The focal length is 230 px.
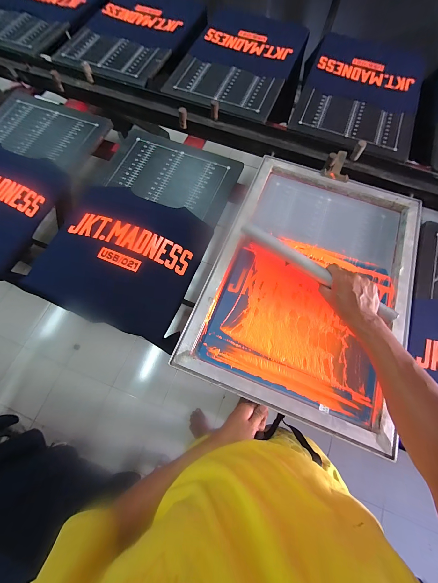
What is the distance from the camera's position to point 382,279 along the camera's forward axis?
22.60 inches

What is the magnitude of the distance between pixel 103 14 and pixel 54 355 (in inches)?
63.81

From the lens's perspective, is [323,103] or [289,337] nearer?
[289,337]

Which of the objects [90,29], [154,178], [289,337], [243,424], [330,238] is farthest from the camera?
[90,29]

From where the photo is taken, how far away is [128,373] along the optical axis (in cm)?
128.5

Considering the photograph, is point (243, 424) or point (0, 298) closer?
point (243, 424)

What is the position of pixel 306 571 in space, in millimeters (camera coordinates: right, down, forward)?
(73, 233, 189)

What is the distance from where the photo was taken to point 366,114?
76.6cm

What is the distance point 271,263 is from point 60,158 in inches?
28.47

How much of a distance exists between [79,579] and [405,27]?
7.779ft

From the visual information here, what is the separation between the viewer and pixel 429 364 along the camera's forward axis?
52.7 cm

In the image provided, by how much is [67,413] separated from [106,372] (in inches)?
10.09

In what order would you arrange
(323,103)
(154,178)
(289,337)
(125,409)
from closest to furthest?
(289,337)
(154,178)
(323,103)
(125,409)

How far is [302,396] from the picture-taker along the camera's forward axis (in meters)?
0.479

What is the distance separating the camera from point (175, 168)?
703mm

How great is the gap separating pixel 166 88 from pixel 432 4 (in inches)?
59.98

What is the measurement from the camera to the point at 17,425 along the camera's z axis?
1104 mm

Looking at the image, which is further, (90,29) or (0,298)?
(0,298)

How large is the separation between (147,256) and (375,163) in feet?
2.543

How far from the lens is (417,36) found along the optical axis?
125.8cm

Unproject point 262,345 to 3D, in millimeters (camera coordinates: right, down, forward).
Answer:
(99, 122, 514)

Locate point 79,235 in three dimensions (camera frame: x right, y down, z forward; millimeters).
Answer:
(-387, -157, 630)

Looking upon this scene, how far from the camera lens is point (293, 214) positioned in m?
0.649
